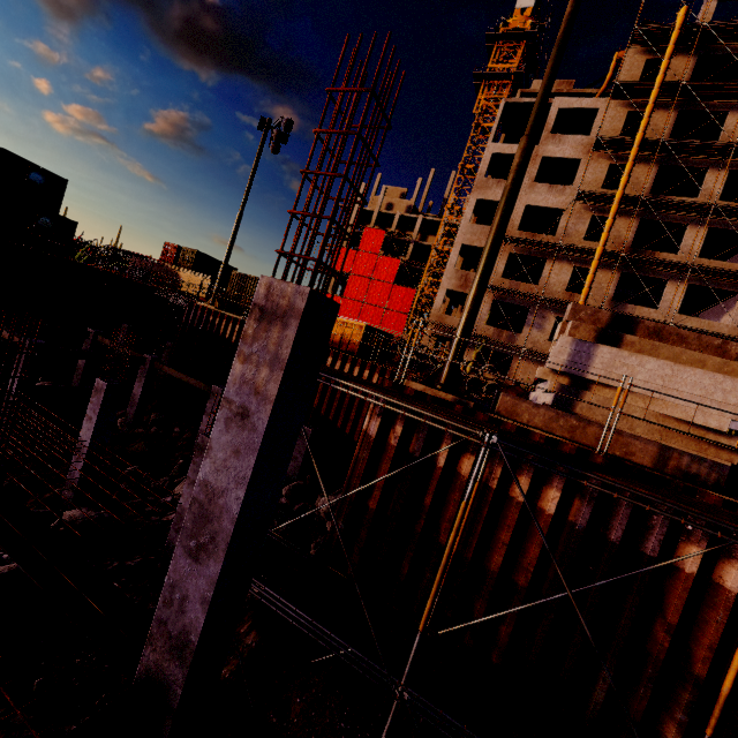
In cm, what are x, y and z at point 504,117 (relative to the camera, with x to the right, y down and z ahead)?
(1196, -2223, 3256)

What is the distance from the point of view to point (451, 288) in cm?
3152

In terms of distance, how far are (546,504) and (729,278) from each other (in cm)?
2827

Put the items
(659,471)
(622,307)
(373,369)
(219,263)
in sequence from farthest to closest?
(219,263), (622,307), (373,369), (659,471)

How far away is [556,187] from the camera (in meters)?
29.0

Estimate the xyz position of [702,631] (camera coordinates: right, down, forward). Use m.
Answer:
(4.98, 3.91, 5.50)

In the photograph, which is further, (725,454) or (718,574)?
(725,454)

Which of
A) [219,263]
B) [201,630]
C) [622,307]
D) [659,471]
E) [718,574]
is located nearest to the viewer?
[201,630]

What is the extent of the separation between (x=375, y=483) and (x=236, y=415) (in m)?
4.79

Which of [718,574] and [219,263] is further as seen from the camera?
[219,263]

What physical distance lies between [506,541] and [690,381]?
5.88 meters

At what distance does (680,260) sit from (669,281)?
164 cm

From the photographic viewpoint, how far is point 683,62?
2645cm

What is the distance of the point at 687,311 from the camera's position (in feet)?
103

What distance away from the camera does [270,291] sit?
11.6 ft

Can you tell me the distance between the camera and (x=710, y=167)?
25.3 m

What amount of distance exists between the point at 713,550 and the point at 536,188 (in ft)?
101

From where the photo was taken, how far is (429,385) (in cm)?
799

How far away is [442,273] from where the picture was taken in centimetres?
5709

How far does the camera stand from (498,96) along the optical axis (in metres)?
42.2

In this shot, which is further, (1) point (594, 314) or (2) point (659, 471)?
(1) point (594, 314)

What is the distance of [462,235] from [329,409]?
21.8 meters

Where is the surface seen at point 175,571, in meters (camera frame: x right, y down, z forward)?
(-1.92, 2.01, 3.67)
